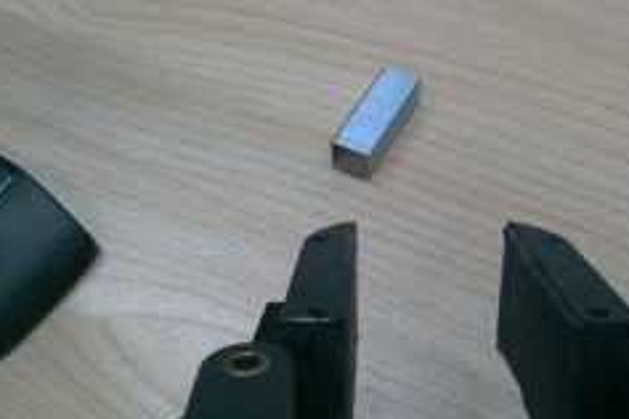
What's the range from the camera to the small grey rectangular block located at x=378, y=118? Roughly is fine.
7 in
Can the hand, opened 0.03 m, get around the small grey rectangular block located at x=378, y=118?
Yes
